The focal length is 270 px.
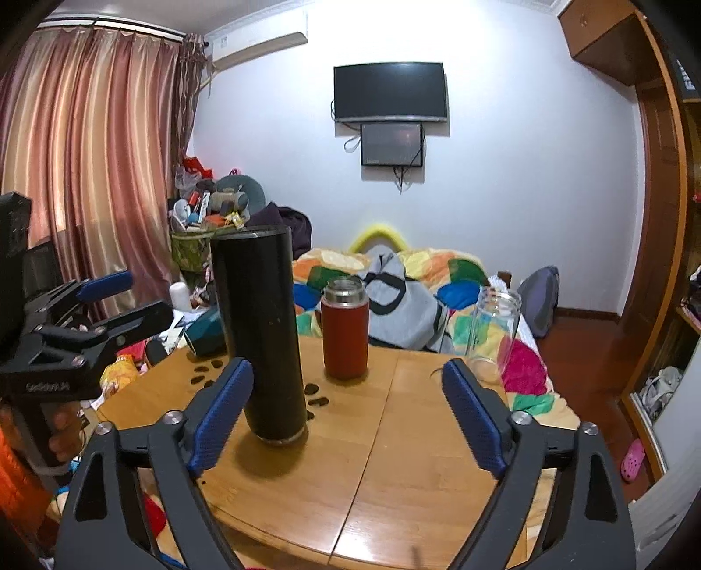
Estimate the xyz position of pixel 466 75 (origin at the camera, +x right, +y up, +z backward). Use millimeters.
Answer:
(811, 1430, -1220)

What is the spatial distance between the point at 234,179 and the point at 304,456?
2115 mm

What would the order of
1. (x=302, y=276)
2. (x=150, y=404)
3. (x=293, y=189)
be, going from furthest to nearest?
(x=293, y=189) → (x=302, y=276) → (x=150, y=404)

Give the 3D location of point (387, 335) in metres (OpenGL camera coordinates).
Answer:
(0.087, -0.089, -0.543)

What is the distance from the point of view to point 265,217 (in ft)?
3.603

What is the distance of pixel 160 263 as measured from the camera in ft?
5.397

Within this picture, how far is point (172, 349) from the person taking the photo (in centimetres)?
72.6

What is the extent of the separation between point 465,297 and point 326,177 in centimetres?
138.9

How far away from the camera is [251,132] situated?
1.781m

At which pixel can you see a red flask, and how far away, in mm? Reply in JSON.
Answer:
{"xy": [344, 329], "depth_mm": 330}

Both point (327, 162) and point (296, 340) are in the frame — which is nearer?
point (296, 340)

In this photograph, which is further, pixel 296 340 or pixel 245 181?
pixel 245 181

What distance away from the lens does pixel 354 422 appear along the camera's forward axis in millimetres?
278

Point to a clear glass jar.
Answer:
[492,333]

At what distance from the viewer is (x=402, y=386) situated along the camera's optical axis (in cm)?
33.9

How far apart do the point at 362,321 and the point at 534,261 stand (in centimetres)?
183.3

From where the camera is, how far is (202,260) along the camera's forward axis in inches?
69.86

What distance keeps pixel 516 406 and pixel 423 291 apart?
0.357 meters

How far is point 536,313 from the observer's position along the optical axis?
54.90 inches
